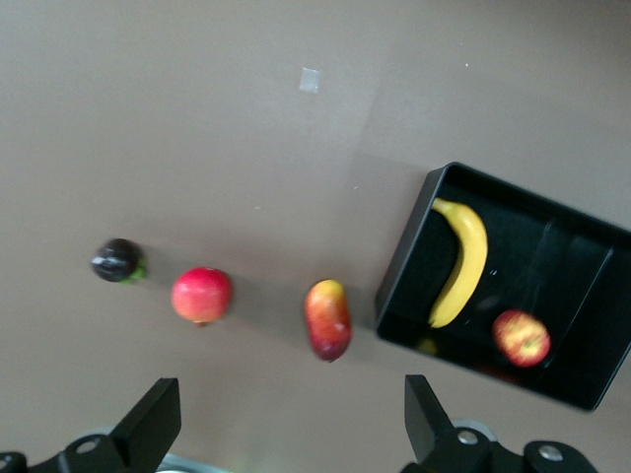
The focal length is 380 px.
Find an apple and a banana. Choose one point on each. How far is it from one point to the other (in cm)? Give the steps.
Apple: at (522, 338), depth ≈ 52.6 cm
Banana: at (462, 258), depth ≈ 53.5 cm
Difference in the image plane ≈ 13.6 cm
Depth difference = 53.5 - 52.6 = 0.9 cm
Distance = √(difference in the image plane² + depth difference²) = √(13.6² + 0.9²) = 13.6 cm
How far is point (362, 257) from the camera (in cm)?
57.3
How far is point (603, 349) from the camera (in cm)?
52.1
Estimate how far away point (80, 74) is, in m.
0.526
